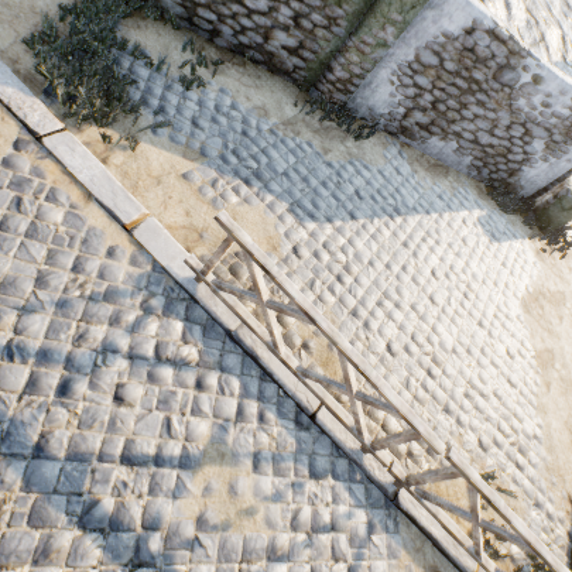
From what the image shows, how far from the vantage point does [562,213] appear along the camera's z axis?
10.1m

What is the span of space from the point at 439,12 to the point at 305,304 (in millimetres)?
5622

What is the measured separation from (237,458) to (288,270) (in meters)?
2.47

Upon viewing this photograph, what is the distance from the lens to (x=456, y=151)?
9.41 metres

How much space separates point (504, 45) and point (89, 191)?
7061 mm

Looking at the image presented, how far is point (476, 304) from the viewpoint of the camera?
8.14m

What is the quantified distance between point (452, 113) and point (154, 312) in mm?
6899

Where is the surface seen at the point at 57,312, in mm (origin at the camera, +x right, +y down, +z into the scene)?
(-2222, 223, 4941)

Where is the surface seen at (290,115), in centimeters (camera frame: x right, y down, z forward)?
(9, -310, 791)

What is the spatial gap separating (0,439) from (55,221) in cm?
220

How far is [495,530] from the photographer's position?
5152 millimetres

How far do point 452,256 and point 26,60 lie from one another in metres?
7.32

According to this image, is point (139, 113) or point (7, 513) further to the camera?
point (139, 113)

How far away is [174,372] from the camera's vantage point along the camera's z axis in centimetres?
522

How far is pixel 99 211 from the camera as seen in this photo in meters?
5.56

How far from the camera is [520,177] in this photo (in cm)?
995

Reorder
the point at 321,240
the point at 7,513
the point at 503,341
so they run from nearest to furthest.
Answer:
1. the point at 7,513
2. the point at 321,240
3. the point at 503,341

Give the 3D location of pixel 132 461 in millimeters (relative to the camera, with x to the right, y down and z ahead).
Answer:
(-1387, 1594, 4720)

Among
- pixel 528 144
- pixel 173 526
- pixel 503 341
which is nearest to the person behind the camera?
pixel 173 526

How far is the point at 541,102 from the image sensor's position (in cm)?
807

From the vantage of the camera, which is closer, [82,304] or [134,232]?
[82,304]

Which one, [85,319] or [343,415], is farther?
[343,415]

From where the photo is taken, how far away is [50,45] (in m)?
6.07
